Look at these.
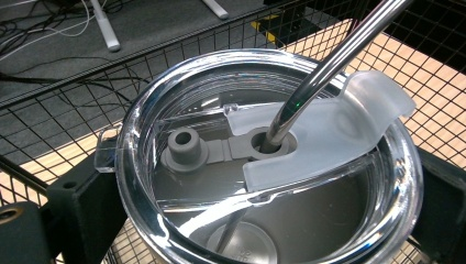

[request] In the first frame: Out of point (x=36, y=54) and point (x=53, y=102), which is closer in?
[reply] That would be point (x=53, y=102).
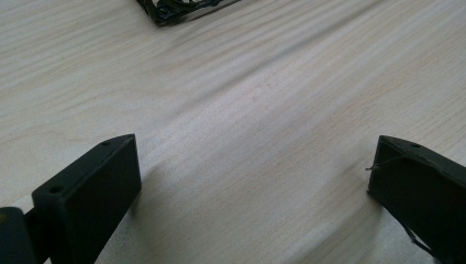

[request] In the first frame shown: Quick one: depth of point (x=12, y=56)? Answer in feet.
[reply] Looks like 4.6 feet.
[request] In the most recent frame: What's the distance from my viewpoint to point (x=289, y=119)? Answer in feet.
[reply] 0.4 feet or so.
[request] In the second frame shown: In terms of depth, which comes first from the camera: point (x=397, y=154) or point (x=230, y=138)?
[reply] Point (x=397, y=154) is nearer the lens.
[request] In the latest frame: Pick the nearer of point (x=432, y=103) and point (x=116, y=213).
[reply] Should be point (x=116, y=213).
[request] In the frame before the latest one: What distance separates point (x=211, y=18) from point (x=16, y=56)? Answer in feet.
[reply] About 4.0 feet, straight-line.
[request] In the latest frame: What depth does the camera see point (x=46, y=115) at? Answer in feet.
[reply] 0.4 feet from the camera.
